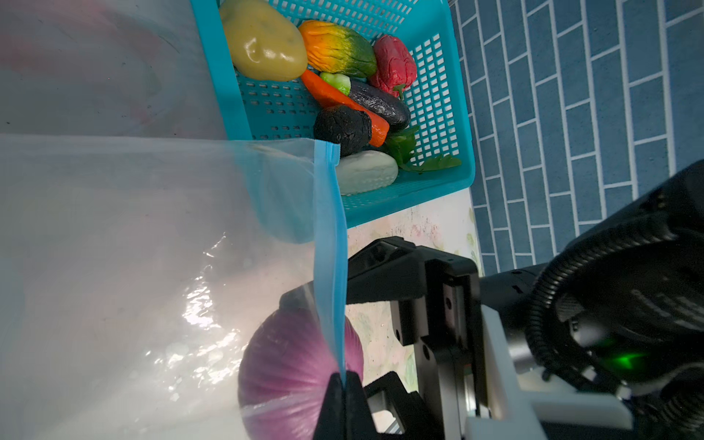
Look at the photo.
Of the point at (x=92, y=288) and the point at (x=600, y=45), the one sitting further away is the point at (x=600, y=45).
The point at (x=113, y=363) lies at roughly 205 mm from the camera.
The depth of the point at (x=429, y=387) is 126 mm.
Comparing how far the point at (x=565, y=144) and the point at (x=77, y=263) are from the camera, the farther is the point at (x=565, y=144).
In this image, the depth of the point at (x=523, y=36) is roughly 513 mm.
The Euclidean distance from the point at (x=565, y=144) to the point at (x=429, y=387) measures 620 mm.
In the real scene, the point at (x=523, y=36) and the point at (x=92, y=288) are separated by 787 mm, point to point.
distance from the point at (x=113, y=363) to the point at (x=600, y=45) is roughly 811 mm
